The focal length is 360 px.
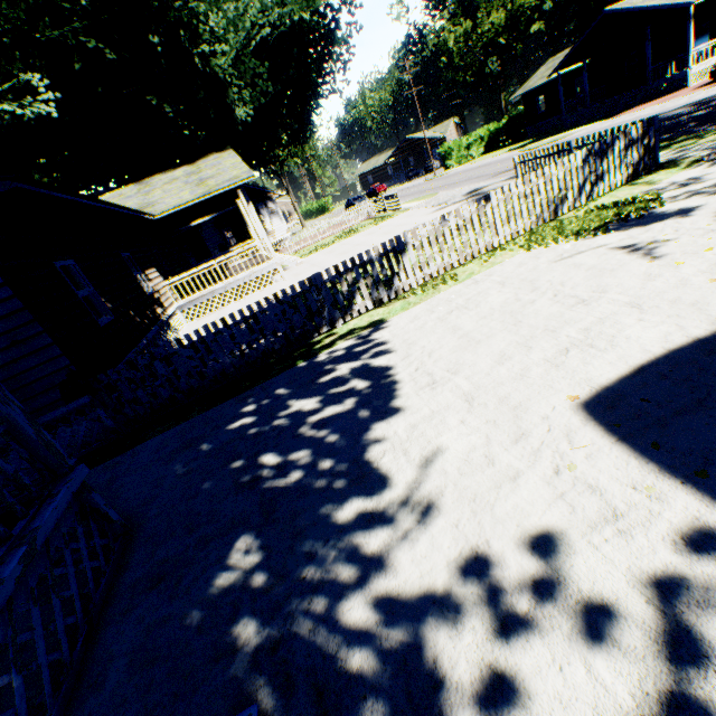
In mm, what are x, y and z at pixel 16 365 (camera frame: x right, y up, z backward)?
(-6053, -129, -6340)

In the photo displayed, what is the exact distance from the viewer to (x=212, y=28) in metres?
15.6

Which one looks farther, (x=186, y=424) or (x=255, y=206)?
(x=255, y=206)

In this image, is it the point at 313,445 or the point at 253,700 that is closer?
the point at 253,700

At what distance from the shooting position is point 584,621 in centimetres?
203

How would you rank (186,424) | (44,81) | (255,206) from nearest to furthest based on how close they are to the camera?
(186,424) → (44,81) → (255,206)

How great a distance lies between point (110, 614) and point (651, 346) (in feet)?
19.7

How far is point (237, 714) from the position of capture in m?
2.27

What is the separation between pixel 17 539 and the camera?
300cm

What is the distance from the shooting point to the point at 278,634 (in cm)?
261

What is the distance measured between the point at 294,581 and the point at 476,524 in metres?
1.54

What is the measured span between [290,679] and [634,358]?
13.6ft

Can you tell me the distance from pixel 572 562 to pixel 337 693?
1.67m

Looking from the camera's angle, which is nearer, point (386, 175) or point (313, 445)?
point (313, 445)

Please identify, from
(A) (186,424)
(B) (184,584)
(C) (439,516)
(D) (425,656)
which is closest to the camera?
(D) (425,656)

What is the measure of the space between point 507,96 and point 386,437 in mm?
88858

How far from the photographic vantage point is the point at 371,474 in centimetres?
367

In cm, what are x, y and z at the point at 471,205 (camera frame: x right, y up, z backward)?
(259, 349, -818)

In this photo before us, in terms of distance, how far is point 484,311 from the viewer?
5.98 m

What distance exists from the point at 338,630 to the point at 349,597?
215 mm

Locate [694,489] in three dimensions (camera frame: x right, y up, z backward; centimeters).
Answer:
(226, -88, -241)

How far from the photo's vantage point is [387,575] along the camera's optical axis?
8.82ft

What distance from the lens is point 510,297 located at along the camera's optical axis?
20.0ft
